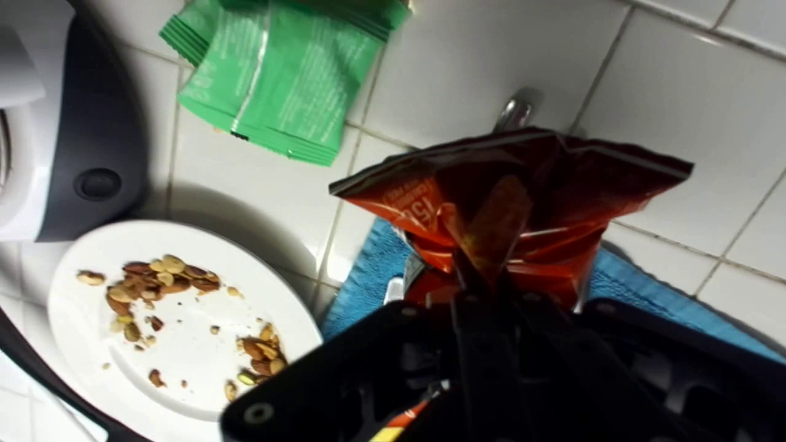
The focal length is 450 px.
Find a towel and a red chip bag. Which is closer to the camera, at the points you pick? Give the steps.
Towel: at (621, 283), depth: about 26.8 cm
Red chip bag: at (511, 195), depth: about 14.2 cm
Depths: 14.2 < 26.8
Closer: red chip bag
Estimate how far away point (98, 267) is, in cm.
31.4
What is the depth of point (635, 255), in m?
0.27
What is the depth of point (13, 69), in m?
0.17
